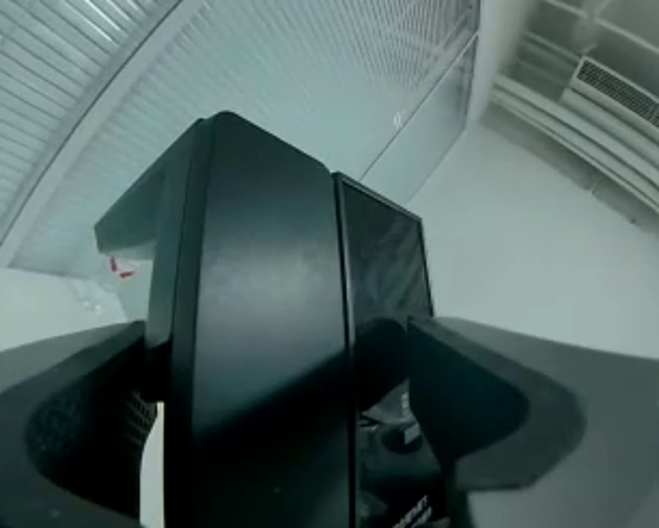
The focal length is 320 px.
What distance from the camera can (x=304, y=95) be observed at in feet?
2.439

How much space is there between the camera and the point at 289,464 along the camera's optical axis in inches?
3.74

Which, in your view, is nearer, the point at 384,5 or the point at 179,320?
the point at 179,320

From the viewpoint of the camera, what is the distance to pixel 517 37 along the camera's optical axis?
1.868 meters

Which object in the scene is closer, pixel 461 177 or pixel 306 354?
pixel 306 354

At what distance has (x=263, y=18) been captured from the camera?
48.7 centimetres

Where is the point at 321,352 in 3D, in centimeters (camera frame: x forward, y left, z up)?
(11.0, 0.2, -2.9)

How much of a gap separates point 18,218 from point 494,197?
2715mm

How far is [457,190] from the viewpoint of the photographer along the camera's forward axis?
2.408 m

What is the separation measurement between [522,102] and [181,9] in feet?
8.545

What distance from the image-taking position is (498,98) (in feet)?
7.267

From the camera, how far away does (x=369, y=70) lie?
0.869 meters

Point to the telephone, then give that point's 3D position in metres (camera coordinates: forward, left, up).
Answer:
(259, 261), at (0.098, 0.021, 0.000)

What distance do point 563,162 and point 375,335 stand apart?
10.278 feet

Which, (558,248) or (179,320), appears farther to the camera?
(558,248)

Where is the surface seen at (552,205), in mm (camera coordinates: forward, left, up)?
(2370, -1777, 363)

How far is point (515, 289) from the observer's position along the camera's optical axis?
2.284 meters

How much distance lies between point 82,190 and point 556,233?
2873 millimetres
